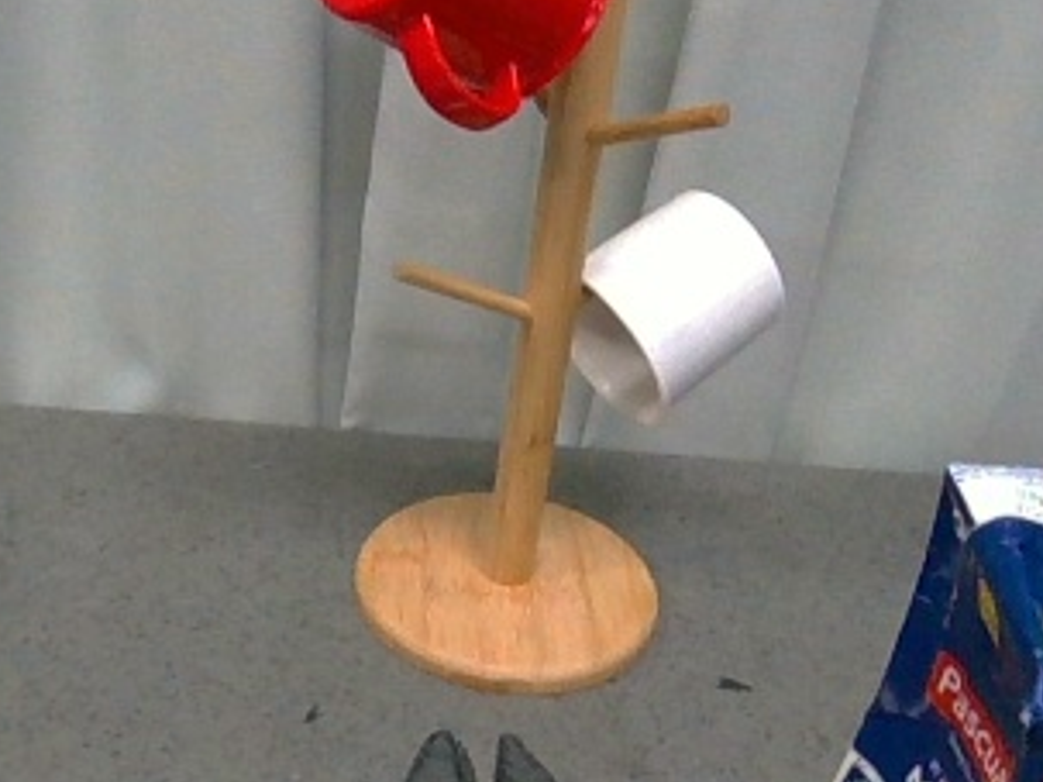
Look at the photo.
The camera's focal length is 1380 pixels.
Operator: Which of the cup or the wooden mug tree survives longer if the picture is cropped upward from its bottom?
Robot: The cup.
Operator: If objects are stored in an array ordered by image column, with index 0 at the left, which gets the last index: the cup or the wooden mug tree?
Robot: The cup.
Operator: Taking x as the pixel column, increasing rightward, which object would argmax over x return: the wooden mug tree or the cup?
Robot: The cup.
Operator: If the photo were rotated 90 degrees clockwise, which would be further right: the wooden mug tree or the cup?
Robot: The cup.
